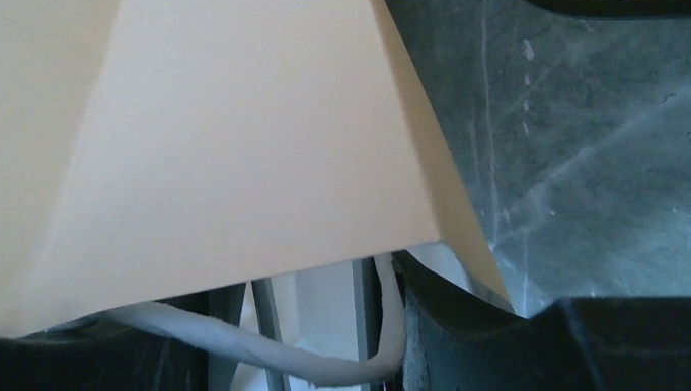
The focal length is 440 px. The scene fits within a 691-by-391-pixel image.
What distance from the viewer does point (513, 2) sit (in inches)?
5.83

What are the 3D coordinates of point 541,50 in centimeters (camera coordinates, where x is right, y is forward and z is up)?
(6.4, 14.6, 4.8)

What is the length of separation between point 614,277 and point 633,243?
0.068 ft

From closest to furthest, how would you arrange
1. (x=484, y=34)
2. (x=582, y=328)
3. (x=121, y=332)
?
(x=582, y=328) → (x=121, y=332) → (x=484, y=34)

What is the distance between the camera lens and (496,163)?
198 millimetres

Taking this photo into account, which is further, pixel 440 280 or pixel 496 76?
pixel 496 76

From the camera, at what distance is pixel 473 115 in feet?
0.652

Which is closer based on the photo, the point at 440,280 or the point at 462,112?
the point at 440,280

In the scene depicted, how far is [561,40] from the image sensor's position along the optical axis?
13.7cm

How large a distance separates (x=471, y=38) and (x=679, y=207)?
0.094 m

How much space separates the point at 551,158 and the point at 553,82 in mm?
30

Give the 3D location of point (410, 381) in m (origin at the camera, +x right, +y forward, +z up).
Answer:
(0.012, 0.080, -0.033)

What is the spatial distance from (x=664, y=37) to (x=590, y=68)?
0.078 ft

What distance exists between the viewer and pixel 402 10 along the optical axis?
21.6cm

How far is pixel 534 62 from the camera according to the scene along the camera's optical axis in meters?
0.151

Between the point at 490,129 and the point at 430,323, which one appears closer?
the point at 430,323

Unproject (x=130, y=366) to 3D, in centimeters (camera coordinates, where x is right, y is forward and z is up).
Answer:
(-3.1, 6.1, -2.4)

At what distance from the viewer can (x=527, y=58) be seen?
0.153 meters

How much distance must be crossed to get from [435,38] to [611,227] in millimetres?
107

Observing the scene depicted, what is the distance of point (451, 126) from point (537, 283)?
8.5cm

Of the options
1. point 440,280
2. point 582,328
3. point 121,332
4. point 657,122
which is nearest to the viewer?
point 582,328

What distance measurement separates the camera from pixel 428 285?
95 millimetres

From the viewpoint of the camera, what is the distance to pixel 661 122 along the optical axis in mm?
119
